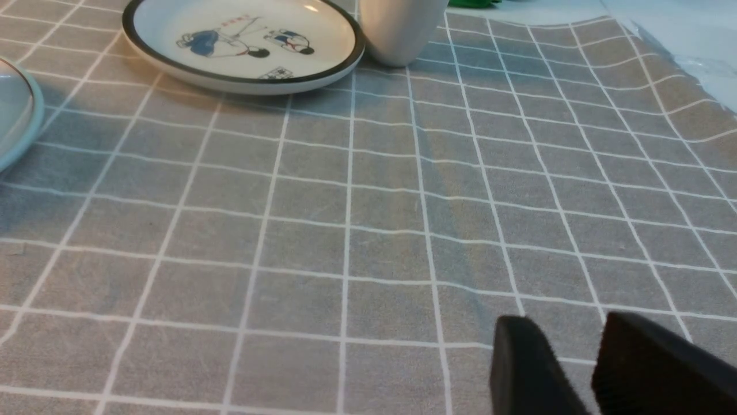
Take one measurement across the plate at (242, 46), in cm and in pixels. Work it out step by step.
Actual size: about 17.6 cm
Edge pixels: (132, 47), (364, 47)
Size in pixels = 364 - 132 = 232 px
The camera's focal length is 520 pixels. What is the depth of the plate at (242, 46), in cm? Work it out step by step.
Depth = focal length * actual size / size in pixels = 520 * 17.6 / 232 = 39.4 cm
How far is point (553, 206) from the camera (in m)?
0.361
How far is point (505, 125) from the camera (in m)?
0.429
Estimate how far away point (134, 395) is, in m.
0.217
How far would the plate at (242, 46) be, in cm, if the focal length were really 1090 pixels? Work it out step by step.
Depth = focal length * actual size / size in pixels = 1090 * 17.6 / 232 = 82.7 cm
